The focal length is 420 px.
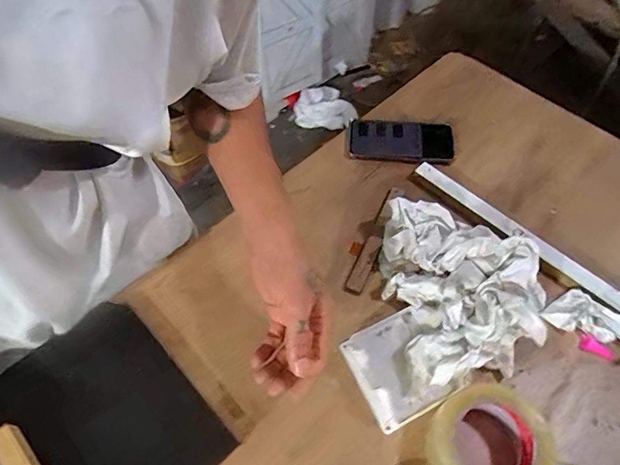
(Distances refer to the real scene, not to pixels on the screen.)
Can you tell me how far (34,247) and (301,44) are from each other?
5.641 feet

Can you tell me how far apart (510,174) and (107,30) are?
23.64 inches

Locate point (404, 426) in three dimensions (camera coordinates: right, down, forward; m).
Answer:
(0.102, 0.209, 0.447)

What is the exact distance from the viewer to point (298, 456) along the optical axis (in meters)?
0.437

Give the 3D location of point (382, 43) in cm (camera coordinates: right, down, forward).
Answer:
(39.0, -100.3, 220.8)

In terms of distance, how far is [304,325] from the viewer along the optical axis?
37.3 centimetres

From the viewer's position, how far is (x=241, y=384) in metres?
0.477

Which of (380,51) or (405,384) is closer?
(405,384)

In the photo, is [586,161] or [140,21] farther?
[586,161]

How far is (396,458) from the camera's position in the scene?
434 mm

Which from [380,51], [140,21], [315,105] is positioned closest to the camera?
[140,21]

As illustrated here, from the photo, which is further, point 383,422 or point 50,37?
point 383,422

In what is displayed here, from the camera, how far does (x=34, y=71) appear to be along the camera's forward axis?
0.704 feet

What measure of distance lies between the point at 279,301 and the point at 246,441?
170 millimetres

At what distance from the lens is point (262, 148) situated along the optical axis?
422 mm

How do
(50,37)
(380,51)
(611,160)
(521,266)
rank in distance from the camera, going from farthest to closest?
1. (380,51)
2. (611,160)
3. (521,266)
4. (50,37)

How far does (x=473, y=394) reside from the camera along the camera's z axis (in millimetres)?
429

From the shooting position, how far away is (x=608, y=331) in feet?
1.575

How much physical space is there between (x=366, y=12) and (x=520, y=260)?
1937mm

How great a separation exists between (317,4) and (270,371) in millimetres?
1680

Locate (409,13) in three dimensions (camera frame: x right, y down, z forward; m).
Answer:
(0.552, -1.211, 2.287)

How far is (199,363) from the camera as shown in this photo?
49.2cm

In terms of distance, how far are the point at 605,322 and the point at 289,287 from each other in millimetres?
393
